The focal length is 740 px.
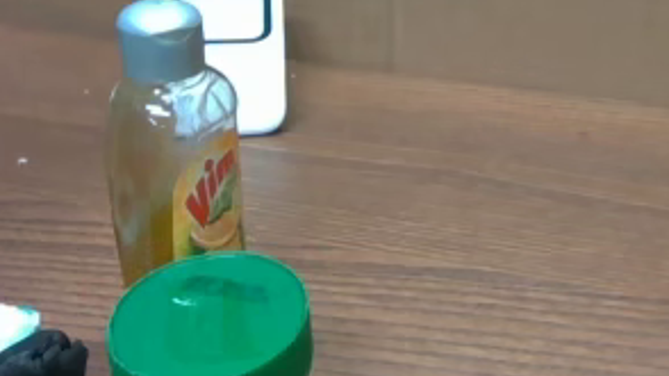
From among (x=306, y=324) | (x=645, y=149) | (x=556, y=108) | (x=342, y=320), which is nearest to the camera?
(x=306, y=324)

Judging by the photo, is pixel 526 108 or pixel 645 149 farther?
pixel 526 108

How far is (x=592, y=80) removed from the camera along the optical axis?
58.7 cm

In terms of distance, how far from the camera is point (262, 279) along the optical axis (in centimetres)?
28.0

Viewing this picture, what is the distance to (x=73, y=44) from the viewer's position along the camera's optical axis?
0.714 m

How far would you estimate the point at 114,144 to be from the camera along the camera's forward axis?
31.0 centimetres

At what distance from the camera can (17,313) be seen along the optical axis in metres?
0.320

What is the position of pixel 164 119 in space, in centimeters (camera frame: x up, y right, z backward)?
(2.7, -6.3, -29.8)

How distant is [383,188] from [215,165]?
192 millimetres

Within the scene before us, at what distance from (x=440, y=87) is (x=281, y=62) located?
0.495ft

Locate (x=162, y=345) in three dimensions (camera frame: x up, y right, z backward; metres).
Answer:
(-0.049, -0.053, -0.256)

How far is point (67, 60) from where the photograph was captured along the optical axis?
0.682 m

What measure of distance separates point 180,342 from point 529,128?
36.4 cm

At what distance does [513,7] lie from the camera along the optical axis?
57.9cm

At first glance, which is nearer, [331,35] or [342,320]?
[342,320]

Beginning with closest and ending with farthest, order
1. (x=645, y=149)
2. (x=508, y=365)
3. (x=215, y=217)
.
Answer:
1. (x=215, y=217)
2. (x=508, y=365)
3. (x=645, y=149)

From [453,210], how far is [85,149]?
25.9 cm

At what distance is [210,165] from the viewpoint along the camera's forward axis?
0.311 meters

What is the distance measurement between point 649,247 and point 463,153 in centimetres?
15.2

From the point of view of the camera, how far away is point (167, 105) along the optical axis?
0.296 m

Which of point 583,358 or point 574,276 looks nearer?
point 583,358

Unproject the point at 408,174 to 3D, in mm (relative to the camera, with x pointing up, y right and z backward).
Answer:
(9, 51, -499)

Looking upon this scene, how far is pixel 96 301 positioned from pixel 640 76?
0.426m
